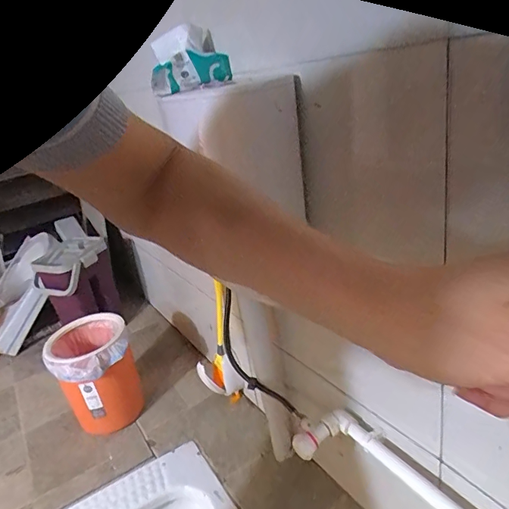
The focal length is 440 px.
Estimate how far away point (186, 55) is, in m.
0.746
